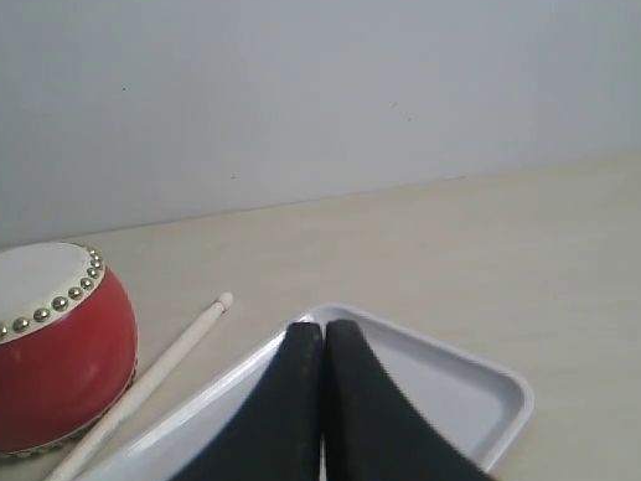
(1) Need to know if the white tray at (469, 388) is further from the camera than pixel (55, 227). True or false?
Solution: False.
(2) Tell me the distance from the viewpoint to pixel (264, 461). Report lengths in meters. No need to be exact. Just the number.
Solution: 0.07
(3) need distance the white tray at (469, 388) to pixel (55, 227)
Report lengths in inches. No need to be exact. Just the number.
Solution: 20
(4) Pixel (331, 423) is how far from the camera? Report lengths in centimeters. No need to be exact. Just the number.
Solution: 10
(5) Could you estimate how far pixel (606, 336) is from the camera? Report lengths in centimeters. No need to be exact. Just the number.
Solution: 43
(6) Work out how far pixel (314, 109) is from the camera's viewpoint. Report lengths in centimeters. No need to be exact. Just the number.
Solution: 64
